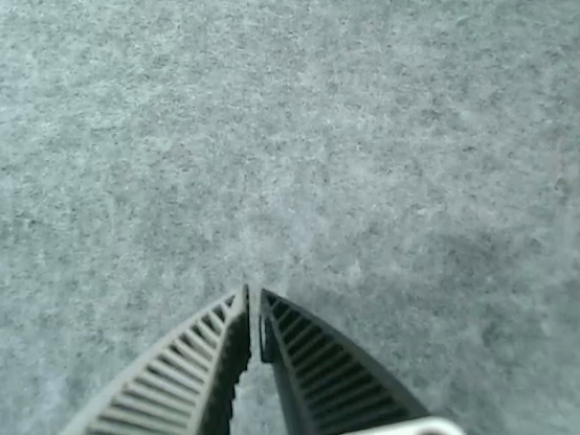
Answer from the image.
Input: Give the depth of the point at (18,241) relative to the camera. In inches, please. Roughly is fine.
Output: 7 in.
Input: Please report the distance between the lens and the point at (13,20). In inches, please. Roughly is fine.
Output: 9 in.
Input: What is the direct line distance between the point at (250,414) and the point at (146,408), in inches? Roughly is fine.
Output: 3 in.
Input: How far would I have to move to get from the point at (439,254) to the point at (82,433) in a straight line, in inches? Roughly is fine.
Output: 5 in.
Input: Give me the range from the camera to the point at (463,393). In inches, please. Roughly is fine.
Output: 6 in.
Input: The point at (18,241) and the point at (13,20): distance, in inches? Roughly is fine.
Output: 5 in.
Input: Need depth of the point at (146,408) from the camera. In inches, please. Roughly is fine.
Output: 3 in.
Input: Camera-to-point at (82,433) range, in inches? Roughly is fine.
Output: 3 in.
